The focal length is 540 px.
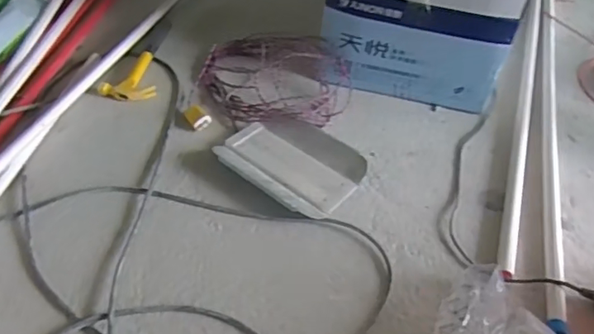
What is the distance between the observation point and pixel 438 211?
93.1cm

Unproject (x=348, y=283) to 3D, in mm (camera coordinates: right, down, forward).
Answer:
(76, 172, 803)

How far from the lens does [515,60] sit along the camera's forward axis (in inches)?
51.62

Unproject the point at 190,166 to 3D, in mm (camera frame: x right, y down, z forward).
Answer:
(-185, -1, 943)

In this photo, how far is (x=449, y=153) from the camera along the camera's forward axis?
105.1 centimetres

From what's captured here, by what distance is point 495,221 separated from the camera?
3.012 feet

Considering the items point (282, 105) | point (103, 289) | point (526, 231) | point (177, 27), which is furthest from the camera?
point (177, 27)

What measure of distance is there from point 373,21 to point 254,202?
438mm

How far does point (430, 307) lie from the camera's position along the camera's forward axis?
777 millimetres

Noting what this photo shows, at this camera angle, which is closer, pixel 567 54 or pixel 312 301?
pixel 312 301

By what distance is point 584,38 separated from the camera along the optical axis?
146.1 cm

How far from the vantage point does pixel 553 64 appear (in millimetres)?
1312

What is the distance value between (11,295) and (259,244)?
0.349m

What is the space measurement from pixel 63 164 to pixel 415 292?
62.0cm

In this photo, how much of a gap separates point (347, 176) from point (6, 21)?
73.9cm

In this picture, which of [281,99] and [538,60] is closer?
[281,99]

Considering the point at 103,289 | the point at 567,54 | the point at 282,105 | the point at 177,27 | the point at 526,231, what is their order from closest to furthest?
the point at 103,289 < the point at 526,231 < the point at 282,105 < the point at 177,27 < the point at 567,54

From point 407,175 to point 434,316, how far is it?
30.0 centimetres

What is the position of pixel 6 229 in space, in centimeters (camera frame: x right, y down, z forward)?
(-43.2, 9.3, 80.5)

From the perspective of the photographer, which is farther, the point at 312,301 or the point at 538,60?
the point at 538,60

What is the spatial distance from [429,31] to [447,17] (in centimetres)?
4.9

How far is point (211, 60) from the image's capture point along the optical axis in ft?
3.700

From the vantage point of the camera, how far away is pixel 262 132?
99.0 centimetres
